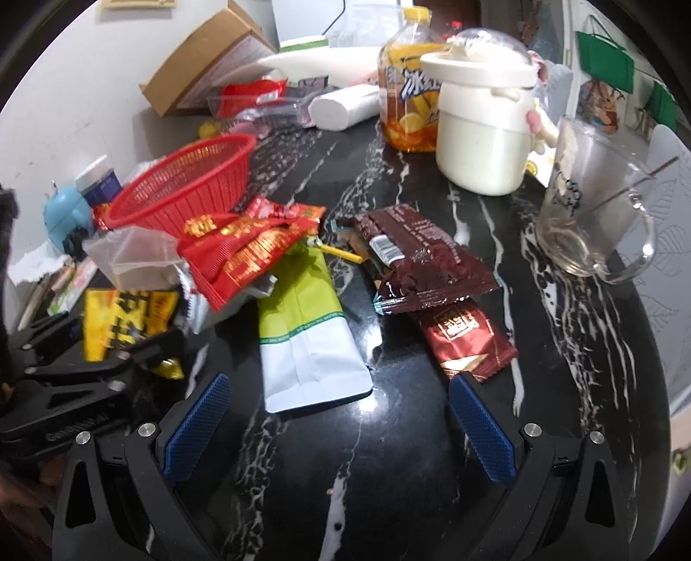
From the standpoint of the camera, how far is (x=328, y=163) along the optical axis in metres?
0.286

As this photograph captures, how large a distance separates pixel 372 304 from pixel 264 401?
0.272 ft

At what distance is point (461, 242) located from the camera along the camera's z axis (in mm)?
183

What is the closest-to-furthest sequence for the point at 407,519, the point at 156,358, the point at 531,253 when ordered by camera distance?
1. the point at 407,519
2. the point at 156,358
3. the point at 531,253

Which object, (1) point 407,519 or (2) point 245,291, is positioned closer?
(1) point 407,519

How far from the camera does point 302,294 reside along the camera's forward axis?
0.154 m

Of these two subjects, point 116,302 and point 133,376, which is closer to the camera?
point 133,376

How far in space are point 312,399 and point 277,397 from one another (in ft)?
0.057

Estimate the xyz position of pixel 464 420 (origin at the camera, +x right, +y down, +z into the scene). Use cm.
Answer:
(5.1, 5.1, 9.1)

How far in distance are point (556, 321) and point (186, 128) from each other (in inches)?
30.78

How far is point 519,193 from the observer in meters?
0.223

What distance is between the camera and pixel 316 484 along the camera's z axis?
3.87 inches

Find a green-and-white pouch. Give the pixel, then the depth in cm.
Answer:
(309, 332), 13.8 cm

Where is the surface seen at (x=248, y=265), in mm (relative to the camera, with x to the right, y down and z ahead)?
(-48, -15, 132)

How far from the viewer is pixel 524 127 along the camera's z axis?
14.7 centimetres

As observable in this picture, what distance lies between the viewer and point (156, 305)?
14.7 cm

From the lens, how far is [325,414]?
120 millimetres

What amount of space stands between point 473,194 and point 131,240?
11.25 inches
